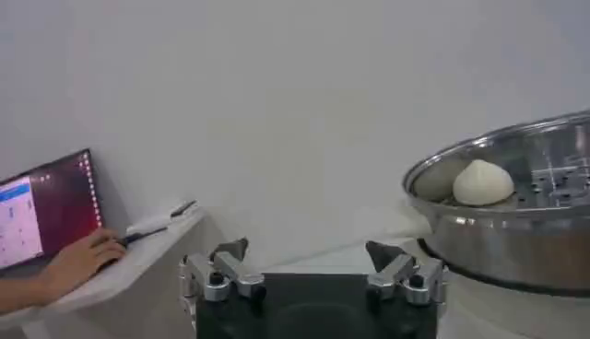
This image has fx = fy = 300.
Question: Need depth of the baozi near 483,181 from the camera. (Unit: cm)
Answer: 39.7

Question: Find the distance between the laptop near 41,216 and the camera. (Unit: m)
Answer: 0.809

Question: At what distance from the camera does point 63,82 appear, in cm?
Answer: 78.4

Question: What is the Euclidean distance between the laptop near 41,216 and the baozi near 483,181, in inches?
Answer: 40.0

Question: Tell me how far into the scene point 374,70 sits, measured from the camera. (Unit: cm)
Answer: 65.4

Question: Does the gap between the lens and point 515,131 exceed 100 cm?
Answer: No

